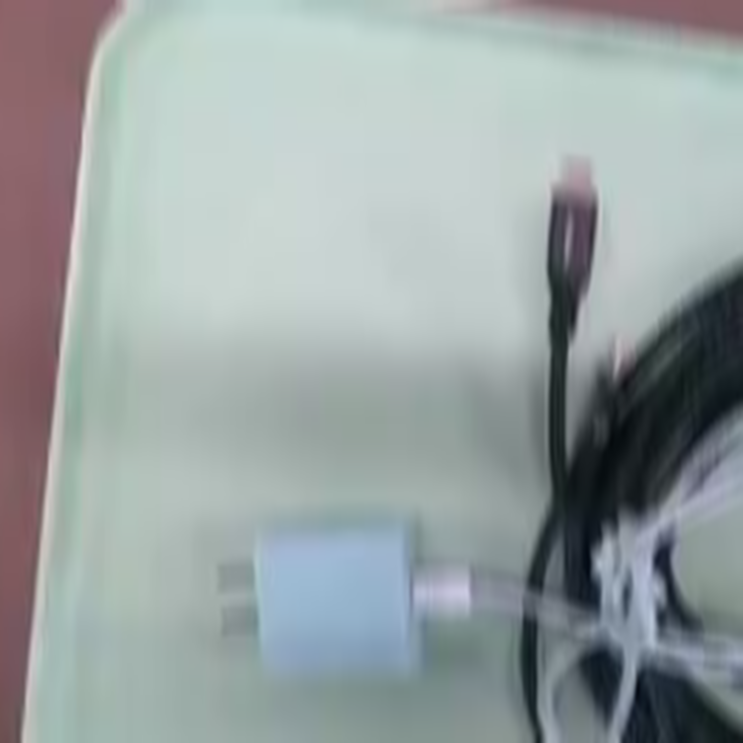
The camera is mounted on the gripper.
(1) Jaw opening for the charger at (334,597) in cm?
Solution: 4.7 centimeters
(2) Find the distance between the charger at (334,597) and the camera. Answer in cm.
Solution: 31.5 centimeters
